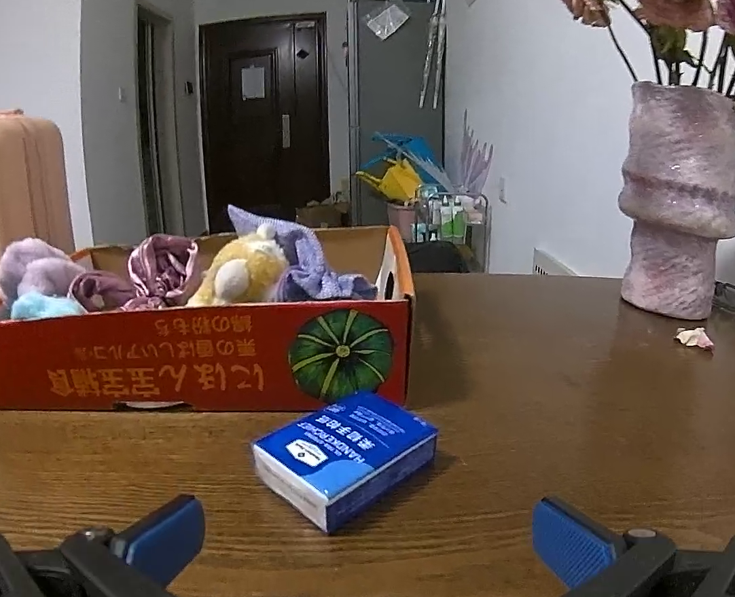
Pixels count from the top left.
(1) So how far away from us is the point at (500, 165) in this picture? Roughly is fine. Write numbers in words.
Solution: one hundred eighty centimetres
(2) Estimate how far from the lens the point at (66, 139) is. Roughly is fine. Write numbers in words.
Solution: two hundred thirty-one centimetres
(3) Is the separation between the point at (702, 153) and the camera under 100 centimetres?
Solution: yep
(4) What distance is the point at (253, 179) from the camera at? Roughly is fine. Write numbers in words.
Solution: four hundred sixty-two centimetres
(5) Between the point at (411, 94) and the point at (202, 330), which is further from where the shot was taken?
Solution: the point at (411, 94)
